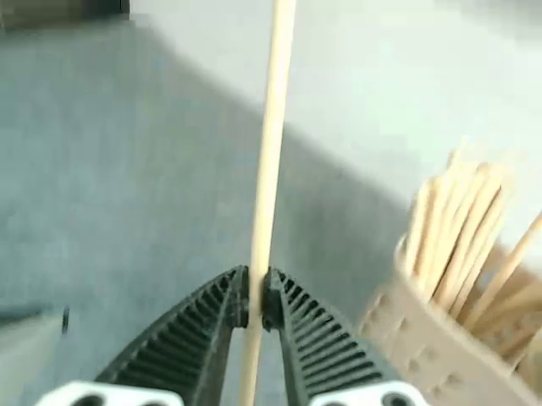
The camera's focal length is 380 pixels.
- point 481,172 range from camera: 204 mm
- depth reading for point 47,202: 365 mm
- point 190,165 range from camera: 447 mm
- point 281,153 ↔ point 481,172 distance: 324 mm
